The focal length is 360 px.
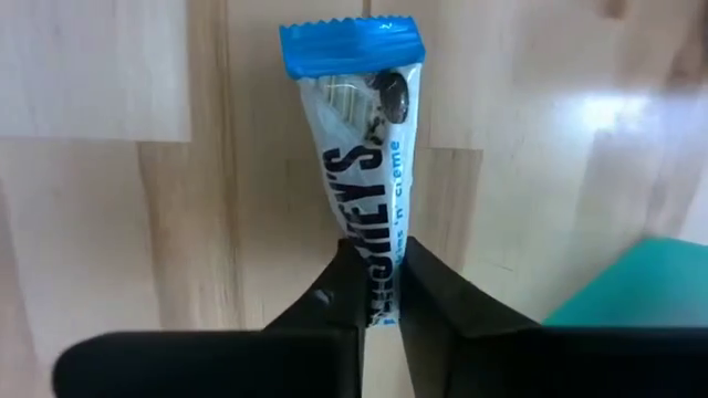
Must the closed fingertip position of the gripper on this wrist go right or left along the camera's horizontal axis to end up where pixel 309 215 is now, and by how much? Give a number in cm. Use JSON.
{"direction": "left", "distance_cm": 2.4}

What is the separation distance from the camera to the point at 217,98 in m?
0.095

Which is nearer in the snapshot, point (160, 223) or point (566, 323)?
point (160, 223)

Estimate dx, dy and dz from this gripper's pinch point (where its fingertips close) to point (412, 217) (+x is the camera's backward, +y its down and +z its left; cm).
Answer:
(-1.1, -1.2, -0.9)

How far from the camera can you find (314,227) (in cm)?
11.2

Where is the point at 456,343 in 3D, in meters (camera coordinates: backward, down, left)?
(-0.060, 0.025, -0.017)

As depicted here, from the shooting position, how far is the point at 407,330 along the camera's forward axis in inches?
3.50

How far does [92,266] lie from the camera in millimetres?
99

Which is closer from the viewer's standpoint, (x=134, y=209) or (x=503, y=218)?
(x=134, y=209)

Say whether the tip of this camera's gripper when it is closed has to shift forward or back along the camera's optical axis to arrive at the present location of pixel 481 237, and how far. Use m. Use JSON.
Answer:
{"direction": "forward", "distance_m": 0.020}

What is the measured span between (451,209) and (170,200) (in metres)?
0.087

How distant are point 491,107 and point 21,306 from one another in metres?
0.148

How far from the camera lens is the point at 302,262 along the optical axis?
0.375 ft

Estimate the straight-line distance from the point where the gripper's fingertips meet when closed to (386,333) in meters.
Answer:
0.038

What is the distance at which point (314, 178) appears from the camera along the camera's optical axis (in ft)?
0.353

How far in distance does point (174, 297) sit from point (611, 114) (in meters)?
0.160

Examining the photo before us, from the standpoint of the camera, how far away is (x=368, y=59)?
7.7 centimetres

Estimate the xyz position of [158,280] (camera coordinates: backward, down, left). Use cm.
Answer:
(-10.4, 2.4, 5.7)

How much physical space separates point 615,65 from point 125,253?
16.8 centimetres

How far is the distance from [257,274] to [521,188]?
95mm

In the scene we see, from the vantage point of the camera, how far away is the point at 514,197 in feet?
0.420

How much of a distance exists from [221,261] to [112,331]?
0.038 meters

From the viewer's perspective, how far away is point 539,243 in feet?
0.450

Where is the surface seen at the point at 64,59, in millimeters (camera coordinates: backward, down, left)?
(-84, -33, 68)

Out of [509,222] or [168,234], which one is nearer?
[168,234]
